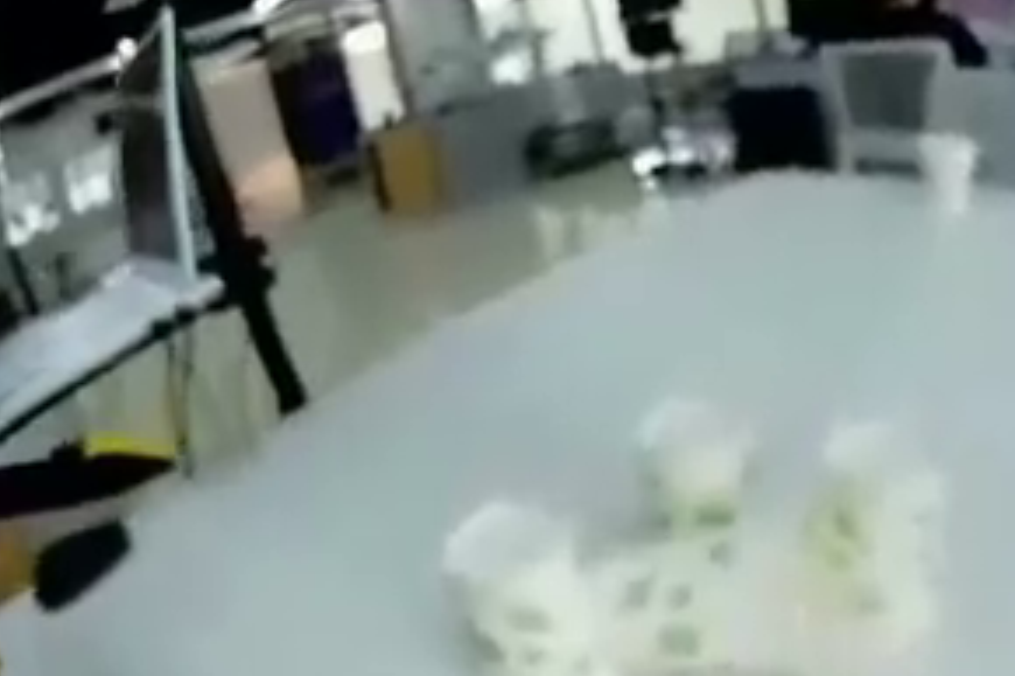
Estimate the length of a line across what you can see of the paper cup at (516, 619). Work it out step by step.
Real size ≈ 5.3 cm
Edges: (473, 635), (594, 591)
Size in pixels = √((594 − 473)² + (635 − 591)²) = 129 px
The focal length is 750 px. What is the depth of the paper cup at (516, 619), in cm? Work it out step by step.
Distance = focal length × real size / size in pixels = 750 × 5.3 / 129 = 30.8 cm
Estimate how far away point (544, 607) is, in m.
0.284
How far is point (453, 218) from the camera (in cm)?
514.2
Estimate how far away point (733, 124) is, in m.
4.396
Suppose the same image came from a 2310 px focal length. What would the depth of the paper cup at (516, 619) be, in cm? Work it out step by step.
Distance = focal length × real size / size in pixels = 2310 × 5.3 / 129 = 94.9 cm
